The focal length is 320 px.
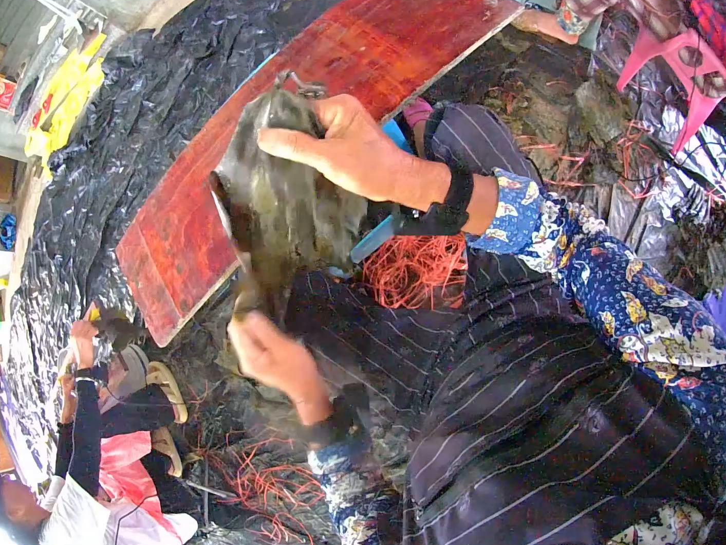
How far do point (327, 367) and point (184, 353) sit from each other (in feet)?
2.690

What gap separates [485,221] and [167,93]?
1.455 metres

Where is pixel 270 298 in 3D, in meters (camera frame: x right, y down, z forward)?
(-0.111, 0.032, 0.367)

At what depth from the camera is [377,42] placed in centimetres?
40.2

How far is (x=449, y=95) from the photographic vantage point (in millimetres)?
794

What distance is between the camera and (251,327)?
0.327 meters

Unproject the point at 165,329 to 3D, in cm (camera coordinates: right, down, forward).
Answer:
(-35.0, 10.8, 48.1)

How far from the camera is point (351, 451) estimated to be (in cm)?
35.5

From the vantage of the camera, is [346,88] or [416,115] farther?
[416,115]

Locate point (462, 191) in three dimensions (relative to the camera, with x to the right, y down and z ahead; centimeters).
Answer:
(8.2, -6.4, 24.1)

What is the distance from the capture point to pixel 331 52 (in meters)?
0.416

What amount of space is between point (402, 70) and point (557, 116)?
26.39 inches

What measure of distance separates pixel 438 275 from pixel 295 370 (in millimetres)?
548

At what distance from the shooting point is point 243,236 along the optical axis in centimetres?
28.9

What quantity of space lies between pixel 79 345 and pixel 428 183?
2.964 ft

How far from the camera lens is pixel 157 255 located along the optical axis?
1.584 feet

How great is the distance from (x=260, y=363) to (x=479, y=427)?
23.2 cm

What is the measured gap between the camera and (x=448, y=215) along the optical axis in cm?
25.7

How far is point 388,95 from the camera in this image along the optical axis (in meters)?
0.395
